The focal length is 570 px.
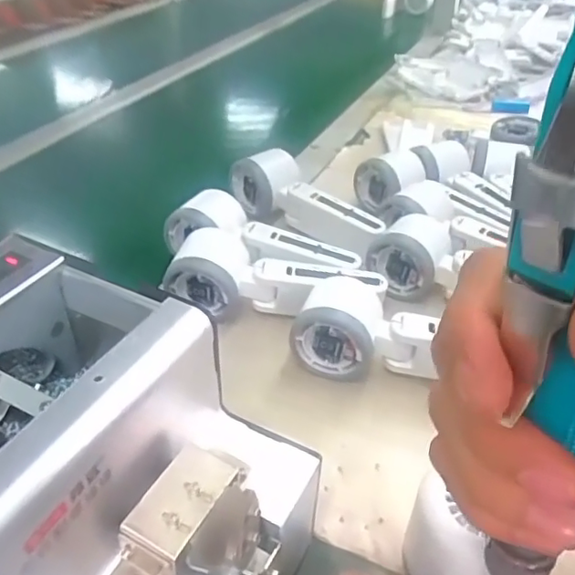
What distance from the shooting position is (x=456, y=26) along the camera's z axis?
38.93 inches

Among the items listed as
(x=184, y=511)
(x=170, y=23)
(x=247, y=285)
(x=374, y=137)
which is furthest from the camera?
(x=170, y=23)

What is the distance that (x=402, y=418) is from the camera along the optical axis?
0.379 metres

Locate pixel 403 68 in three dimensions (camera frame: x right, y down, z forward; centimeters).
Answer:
(18.0, -33.9, 87.8)

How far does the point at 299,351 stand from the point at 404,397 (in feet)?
0.261

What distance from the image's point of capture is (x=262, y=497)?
25.8 cm

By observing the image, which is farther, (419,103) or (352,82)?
(352,82)

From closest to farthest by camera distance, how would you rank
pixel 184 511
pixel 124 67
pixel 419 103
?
pixel 184 511 < pixel 419 103 < pixel 124 67

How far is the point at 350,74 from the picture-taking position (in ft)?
5.144

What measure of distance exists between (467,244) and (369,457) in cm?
21.3

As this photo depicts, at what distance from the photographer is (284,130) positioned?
1.747m

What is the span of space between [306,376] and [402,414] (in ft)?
0.237

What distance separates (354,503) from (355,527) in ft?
0.050

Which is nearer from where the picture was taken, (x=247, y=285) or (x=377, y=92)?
(x=247, y=285)

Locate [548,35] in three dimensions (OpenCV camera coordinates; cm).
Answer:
(40.7, -39.3, 88.1)

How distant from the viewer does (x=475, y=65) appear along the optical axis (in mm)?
850

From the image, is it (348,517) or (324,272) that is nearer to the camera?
(348,517)

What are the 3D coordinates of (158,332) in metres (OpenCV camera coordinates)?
(-0.053, 0.019, 0.232)

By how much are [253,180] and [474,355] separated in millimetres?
431

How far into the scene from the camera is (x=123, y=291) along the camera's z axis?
0.844 ft

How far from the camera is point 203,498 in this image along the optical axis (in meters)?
0.221

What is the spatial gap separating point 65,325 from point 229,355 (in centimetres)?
16.4

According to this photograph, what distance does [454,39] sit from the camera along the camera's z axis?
0.959m
